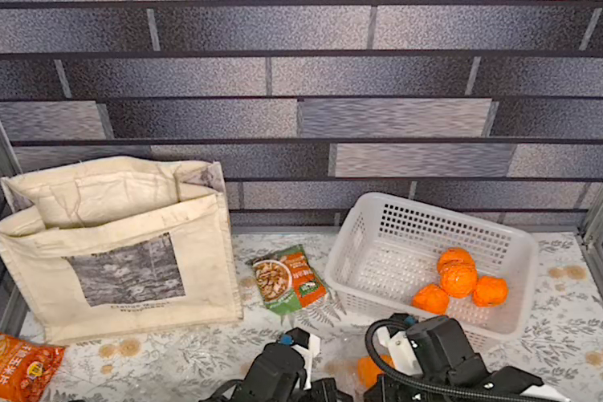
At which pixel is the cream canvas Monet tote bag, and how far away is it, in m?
(99, 247), 0.871 m
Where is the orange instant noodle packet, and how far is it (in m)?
(7, 367), 0.974 m
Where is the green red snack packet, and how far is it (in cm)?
(287, 280), 112.5 cm
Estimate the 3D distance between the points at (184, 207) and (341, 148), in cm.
39.3
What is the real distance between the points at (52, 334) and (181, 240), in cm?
33.4
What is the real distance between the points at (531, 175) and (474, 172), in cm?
11.9
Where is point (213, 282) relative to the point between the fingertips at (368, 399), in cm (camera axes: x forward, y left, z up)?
14.0, 25.1, 17.6
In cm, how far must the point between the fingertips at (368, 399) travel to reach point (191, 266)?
36.2
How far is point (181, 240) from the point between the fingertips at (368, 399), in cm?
38.3
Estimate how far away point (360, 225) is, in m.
1.153
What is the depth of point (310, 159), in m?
1.146
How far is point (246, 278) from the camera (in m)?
1.161
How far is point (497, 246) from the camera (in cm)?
112.2
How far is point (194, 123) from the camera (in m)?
1.083
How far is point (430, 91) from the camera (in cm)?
103.9
